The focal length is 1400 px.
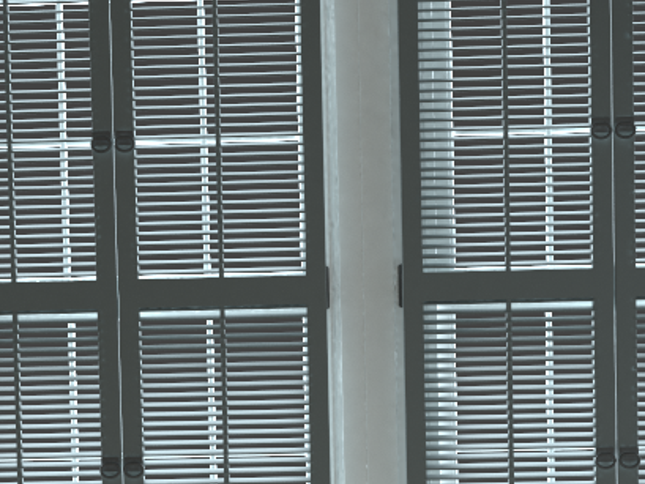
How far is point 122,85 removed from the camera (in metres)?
2.90

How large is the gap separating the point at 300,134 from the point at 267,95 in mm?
105

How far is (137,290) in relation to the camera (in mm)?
2879

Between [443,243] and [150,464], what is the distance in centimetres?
77

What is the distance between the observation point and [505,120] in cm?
290

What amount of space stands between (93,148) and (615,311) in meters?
1.12

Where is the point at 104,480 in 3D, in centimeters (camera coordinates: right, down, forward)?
(-45, 49, 286)

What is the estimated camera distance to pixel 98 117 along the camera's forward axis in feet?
9.50

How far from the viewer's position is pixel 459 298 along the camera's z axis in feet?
9.45

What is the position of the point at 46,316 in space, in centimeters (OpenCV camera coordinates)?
(-59, 16, 298)

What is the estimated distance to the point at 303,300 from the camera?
288cm

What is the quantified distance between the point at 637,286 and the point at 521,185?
315 mm

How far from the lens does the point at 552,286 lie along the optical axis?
9.45 ft

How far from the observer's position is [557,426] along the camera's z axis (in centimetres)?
287

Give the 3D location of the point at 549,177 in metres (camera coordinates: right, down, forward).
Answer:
(0.47, -0.13, 2.97)

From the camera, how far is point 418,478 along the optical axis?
2.86m

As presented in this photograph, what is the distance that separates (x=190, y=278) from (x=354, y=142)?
0.45 meters
